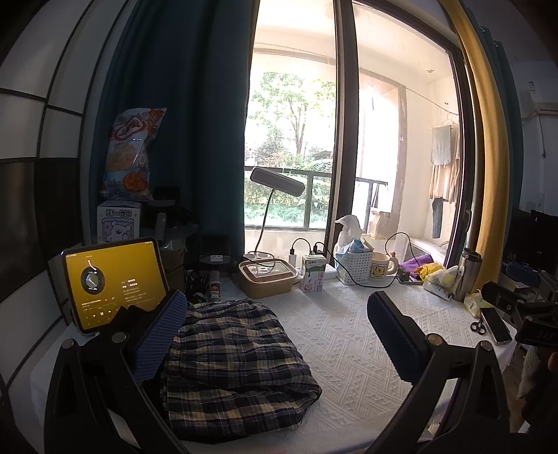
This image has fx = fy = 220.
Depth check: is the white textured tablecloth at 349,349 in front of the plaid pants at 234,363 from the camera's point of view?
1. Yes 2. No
2
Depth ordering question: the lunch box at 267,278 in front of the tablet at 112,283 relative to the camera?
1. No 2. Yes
1
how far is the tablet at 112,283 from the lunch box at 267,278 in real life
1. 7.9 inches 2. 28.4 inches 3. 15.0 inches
3
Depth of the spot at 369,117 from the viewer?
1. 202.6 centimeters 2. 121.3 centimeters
1
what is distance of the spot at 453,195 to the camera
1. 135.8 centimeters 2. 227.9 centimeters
1
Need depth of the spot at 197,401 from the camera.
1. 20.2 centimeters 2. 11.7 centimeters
1
